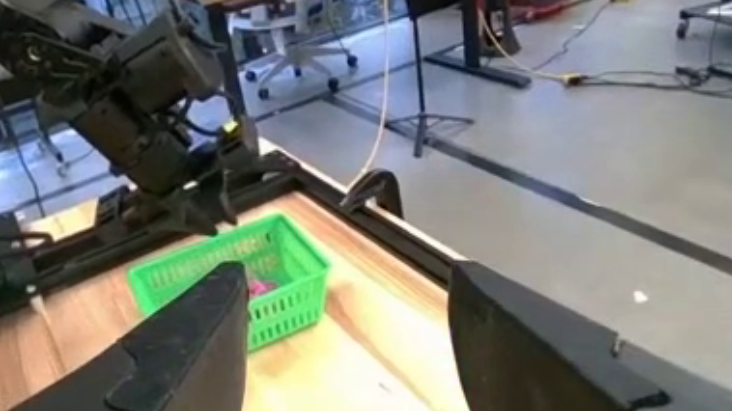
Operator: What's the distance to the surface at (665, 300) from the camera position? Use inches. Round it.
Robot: Roughly 70 in from the viewpoint.
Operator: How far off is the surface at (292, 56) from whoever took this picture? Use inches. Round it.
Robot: Looks like 141 in.
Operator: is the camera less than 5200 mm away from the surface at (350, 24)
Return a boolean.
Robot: True
